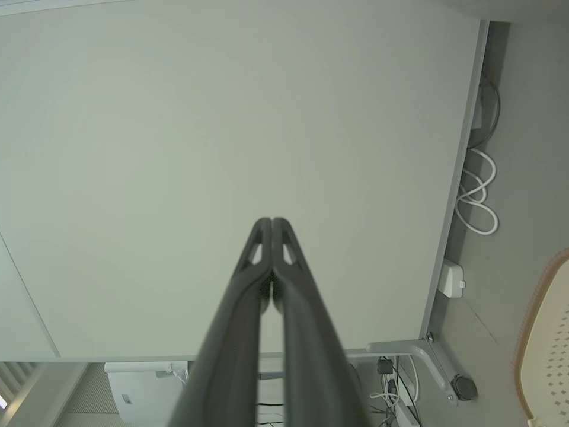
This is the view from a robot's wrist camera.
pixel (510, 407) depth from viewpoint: 65.0 cm
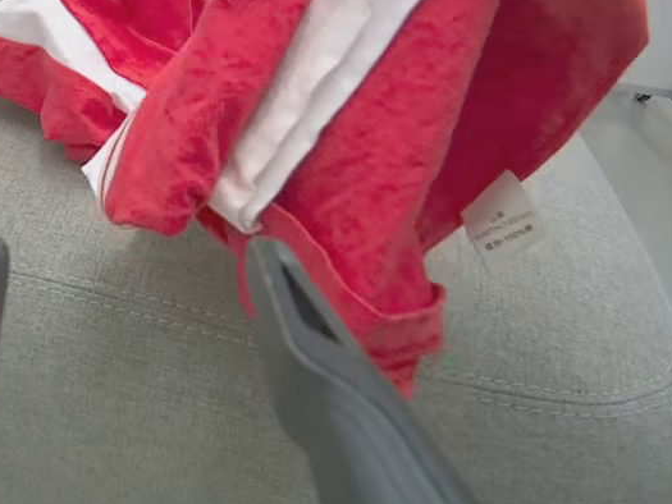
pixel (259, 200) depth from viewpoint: 18.1 cm
